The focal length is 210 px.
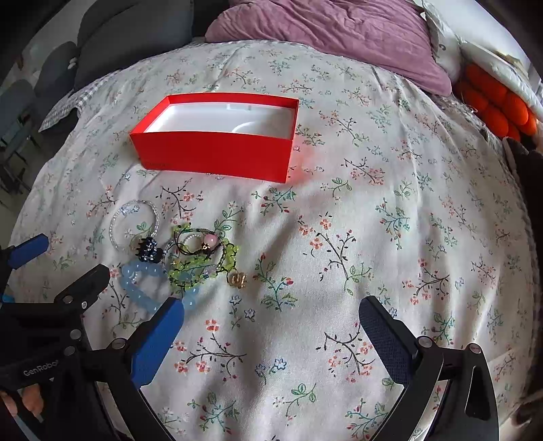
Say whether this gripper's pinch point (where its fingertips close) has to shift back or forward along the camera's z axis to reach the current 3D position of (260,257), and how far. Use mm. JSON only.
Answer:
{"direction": "forward", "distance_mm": 49}

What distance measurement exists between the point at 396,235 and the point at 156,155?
273 millimetres

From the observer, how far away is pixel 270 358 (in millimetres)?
135

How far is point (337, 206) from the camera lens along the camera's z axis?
19.7 cm

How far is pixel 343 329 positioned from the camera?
0.483ft

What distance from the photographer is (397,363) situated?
2.42 inches

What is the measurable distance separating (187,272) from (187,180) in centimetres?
10.2

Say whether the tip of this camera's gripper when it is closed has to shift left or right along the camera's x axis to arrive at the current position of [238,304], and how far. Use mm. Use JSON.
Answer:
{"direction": "left", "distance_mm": 29}

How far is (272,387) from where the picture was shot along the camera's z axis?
0.408 feet

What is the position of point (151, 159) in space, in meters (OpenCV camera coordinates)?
(-0.141, -0.092, 0.202)

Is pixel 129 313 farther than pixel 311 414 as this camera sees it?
Yes

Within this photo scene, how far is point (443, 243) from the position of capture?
0.600 feet

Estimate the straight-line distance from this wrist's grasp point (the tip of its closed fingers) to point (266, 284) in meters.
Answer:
0.039

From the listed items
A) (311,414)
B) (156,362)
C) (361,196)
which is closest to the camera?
(156,362)

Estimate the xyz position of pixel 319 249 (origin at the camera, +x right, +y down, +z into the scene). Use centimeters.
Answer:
(4.1, 0.9, 17.9)

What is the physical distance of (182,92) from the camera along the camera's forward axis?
0.295 m

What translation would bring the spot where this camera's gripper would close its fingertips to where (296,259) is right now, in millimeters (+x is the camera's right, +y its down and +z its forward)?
(19, -19, 46)

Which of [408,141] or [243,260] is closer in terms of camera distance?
[243,260]

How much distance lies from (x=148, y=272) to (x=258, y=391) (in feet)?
0.453

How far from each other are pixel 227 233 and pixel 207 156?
0.082 metres

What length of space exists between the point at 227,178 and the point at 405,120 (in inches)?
13.32

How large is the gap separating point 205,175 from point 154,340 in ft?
0.592

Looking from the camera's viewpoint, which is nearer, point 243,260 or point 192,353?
point 192,353

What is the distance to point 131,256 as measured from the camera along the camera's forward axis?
17.2 centimetres

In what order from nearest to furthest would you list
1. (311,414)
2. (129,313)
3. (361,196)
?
(311,414) → (129,313) → (361,196)

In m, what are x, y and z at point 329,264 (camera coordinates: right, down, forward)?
(0.049, 0.022, 0.176)

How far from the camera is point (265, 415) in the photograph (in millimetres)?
114
